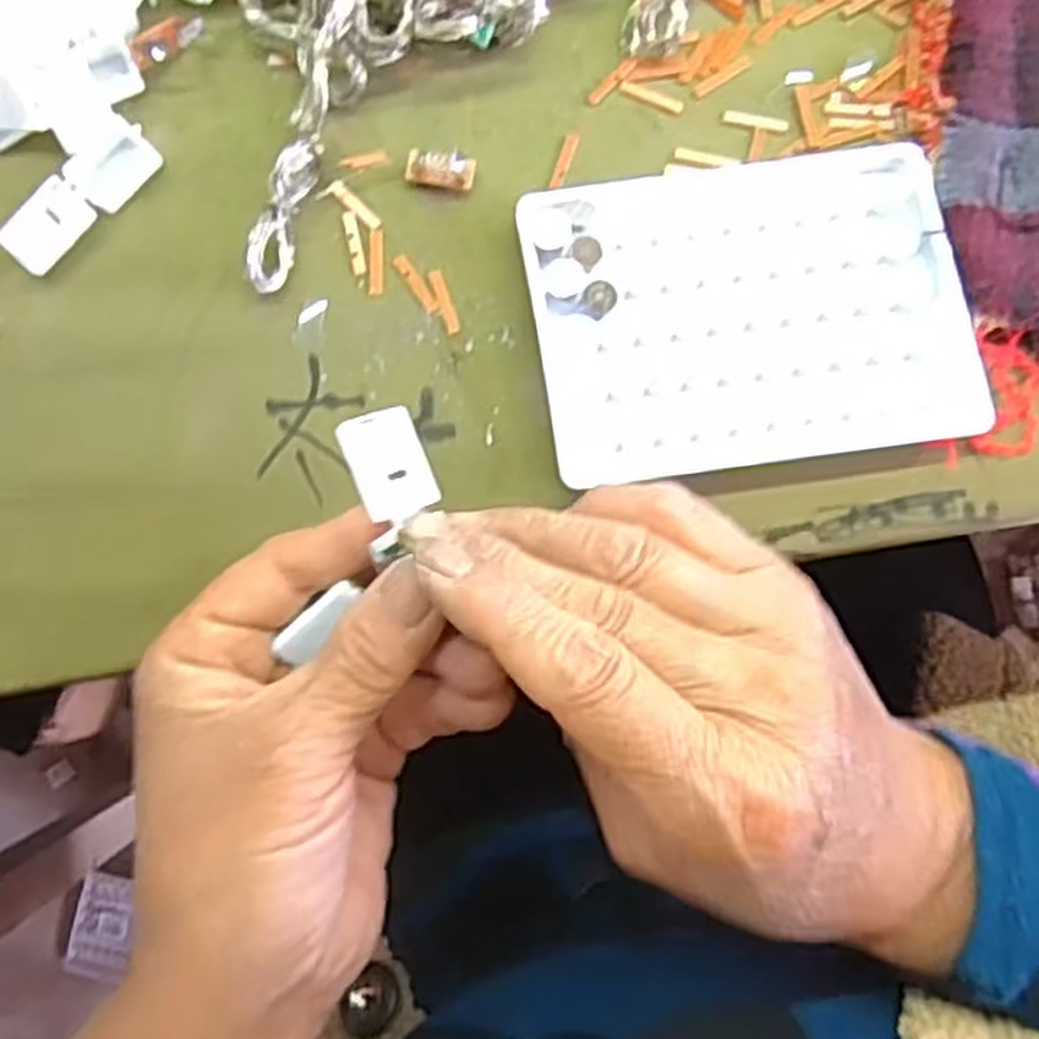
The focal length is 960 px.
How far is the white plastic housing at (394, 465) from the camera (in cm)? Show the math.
Endpoints: (361, 415), (405, 523)
Real size: about 3.0 cm
Apparent size = sqrt((405 - 361)^2 + (523 - 415)^2) = 117 px
Depth = focal length * real size / apparent size = 960 * 3.0 / 117 = 24.6 cm
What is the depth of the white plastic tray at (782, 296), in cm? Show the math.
Endpoints: (535, 339), (961, 281)
Real size: about 13.4 cm
Apparent size = sqrt((961 - 535)^2 + (339 - 281)^2) = 430 px
Depth = focal length * real size / apparent size = 960 * 13.4 / 430 = 29.9 cm
